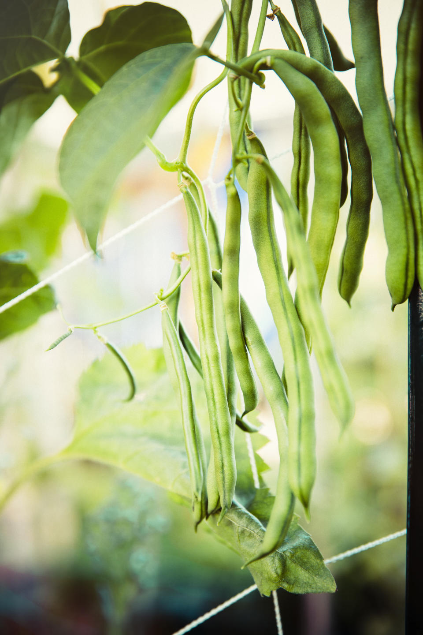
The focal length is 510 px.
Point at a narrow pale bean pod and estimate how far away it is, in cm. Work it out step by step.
Location: (285, 330)
Edge pixels: (252, 137), (308, 508)
Apparent span = √((308 − 252)² + (508 − 137)²) = 375 px
True span ≈ 14.4 cm
Depth = focal length × true span / apparent span = 510 × 14.4 / 375 = 19.6 cm
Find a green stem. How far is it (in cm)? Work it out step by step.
Location: (138, 310)
Edge pixels: (73, 327), (190, 270)
Apparent span = √((190 − 73)² + (327 − 270)²) = 130 px
True span ≈ 6.1 cm
Depth = focal length × true span / apparent span = 510 × 6.1 / 130 = 23.9 cm
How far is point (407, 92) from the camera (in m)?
0.21
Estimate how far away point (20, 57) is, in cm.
29.5
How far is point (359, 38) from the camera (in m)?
0.21
